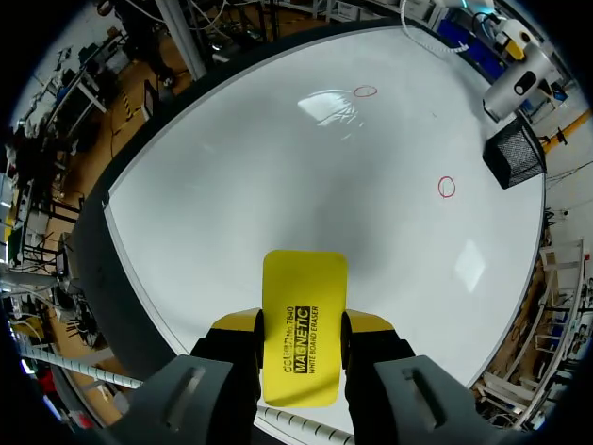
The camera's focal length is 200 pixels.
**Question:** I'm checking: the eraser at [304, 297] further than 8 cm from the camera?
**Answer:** Yes

